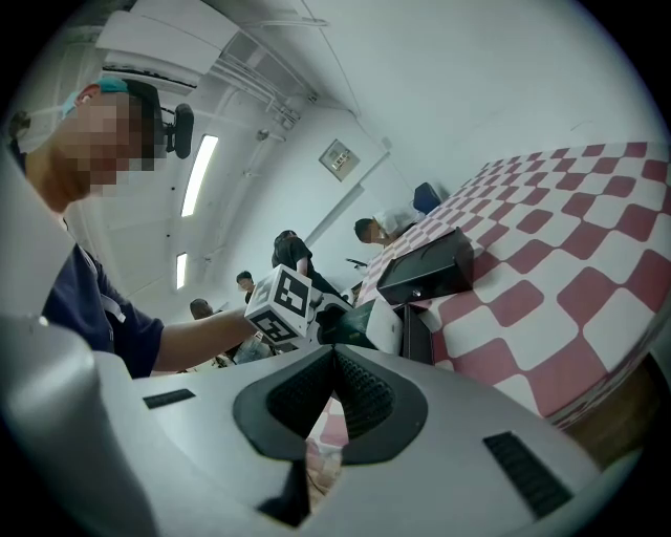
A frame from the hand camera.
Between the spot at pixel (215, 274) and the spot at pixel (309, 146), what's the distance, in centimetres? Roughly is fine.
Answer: Around 442 centimetres.
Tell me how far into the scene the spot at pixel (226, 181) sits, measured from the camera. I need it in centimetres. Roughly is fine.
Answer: The spot at pixel (226, 181) sits about 244 centimetres away.
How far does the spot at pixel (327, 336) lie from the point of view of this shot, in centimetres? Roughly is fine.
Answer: Around 24 centimetres.
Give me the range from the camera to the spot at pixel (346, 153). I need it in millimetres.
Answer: Its depth is about 2192 millimetres.
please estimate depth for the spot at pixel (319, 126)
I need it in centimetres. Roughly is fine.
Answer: Close to 209 centimetres.
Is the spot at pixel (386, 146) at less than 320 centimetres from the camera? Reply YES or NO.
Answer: YES
